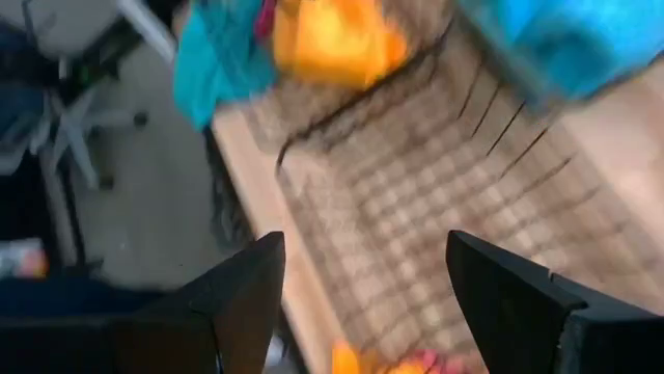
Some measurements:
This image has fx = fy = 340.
The real-world distance between point (316, 290) and point (238, 133) is approximately twenty-six centimetres.
Measured point to point, point (212, 47) and point (130, 167) are one hundred fifty-four centimetres apart.
Looking through the camera, point (29, 133) is about one hundred fifty-five centimetres away.
The z-distance from the camera to point (130, 167) is one hundred seventy-nine centimetres.
